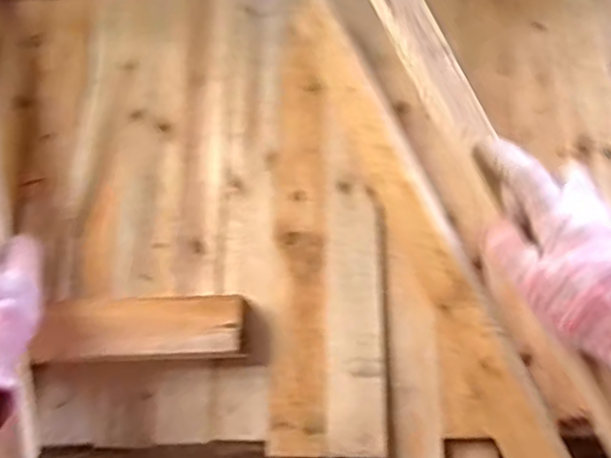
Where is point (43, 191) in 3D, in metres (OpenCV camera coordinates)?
(-0.214, -0.031, 0.557)

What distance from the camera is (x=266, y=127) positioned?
57.4 cm

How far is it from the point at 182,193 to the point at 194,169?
0.023m

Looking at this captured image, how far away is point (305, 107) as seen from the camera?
57.6 centimetres

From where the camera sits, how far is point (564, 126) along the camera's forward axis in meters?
0.559

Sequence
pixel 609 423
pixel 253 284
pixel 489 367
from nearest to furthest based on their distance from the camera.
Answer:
pixel 609 423 < pixel 489 367 < pixel 253 284

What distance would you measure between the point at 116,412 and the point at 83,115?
0.254m

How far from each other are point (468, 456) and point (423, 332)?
9.5 centimetres

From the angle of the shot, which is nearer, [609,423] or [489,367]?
[609,423]

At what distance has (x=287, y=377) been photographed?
0.502 meters

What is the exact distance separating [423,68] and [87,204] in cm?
28.8

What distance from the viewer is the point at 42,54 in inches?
23.84

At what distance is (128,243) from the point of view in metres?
0.538

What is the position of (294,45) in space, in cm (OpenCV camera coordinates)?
(-1.0, -16.1, 59.1)

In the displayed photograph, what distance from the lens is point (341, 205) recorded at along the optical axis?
54.2 cm

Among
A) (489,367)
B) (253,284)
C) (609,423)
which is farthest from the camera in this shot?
(253,284)

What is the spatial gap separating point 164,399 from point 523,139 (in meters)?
0.357

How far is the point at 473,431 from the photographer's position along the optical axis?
0.483m

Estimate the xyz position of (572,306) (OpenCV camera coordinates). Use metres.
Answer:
(0.153, 0.044, 0.379)

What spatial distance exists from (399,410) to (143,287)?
0.216m

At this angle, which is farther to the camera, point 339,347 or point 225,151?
point 225,151

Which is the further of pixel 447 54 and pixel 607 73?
pixel 607 73

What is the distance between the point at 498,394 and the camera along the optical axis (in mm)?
458
